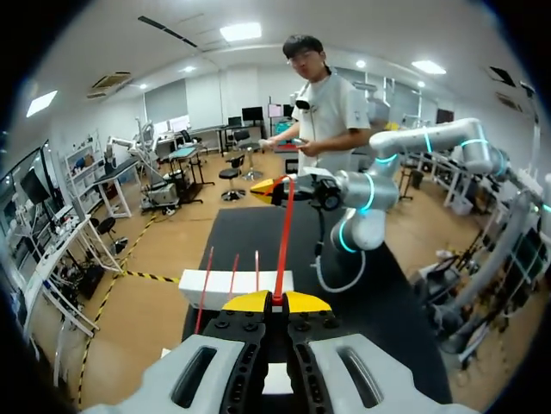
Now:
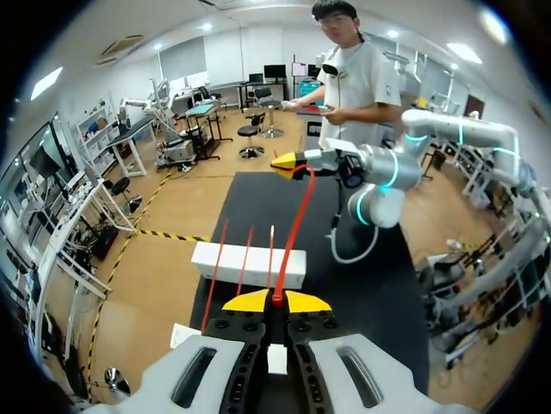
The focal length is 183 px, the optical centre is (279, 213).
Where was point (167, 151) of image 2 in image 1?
[151, 194]
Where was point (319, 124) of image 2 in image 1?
[296, 161]
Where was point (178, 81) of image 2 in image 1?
[161, 124]
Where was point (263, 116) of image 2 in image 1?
[242, 158]
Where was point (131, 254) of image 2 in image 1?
[118, 294]
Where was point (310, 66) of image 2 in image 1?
[285, 107]
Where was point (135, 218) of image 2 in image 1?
[121, 259]
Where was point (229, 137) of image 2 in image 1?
[211, 181]
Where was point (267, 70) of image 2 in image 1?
[245, 113]
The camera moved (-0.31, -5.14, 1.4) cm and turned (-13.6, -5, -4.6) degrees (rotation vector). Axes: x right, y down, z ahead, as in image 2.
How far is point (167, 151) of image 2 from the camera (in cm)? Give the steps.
Same point in image 1: (151, 194)
Lens distortion: too large to triangulate
Estimated depth: about 213.3 cm
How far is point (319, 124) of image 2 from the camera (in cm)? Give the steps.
Same point in image 1: (296, 161)
Lens distortion: too large to triangulate
Estimated depth: about 153.7 cm
